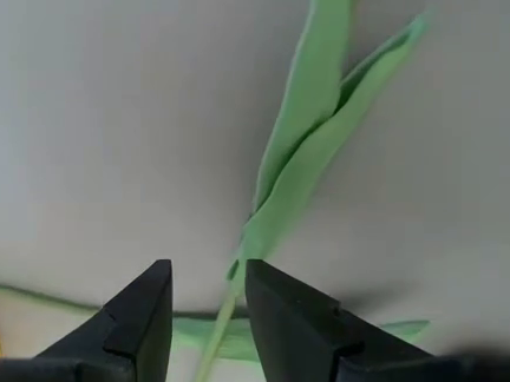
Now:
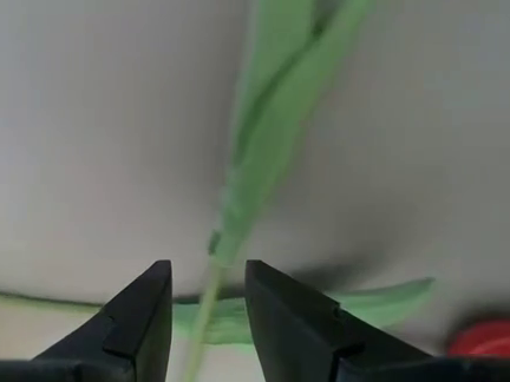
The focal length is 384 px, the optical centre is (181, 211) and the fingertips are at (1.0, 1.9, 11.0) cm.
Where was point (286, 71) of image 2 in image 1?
[314, 129]
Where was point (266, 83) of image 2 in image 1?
[296, 138]
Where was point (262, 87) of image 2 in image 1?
[292, 141]
